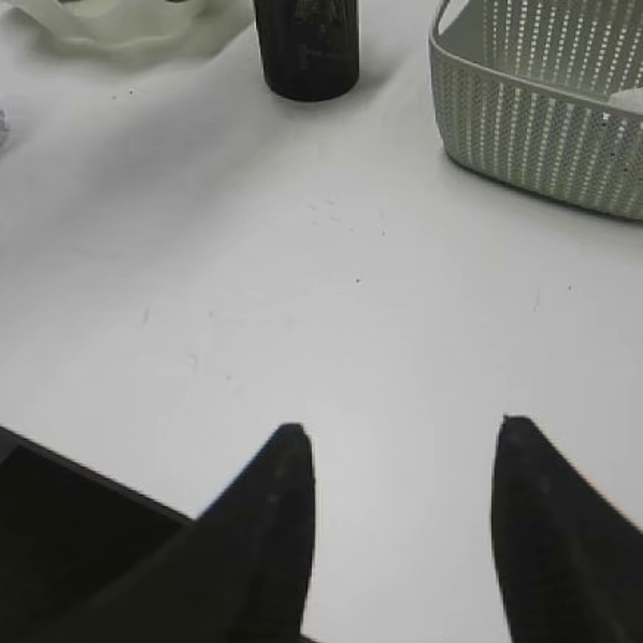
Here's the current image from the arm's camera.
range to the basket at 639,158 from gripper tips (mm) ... 367
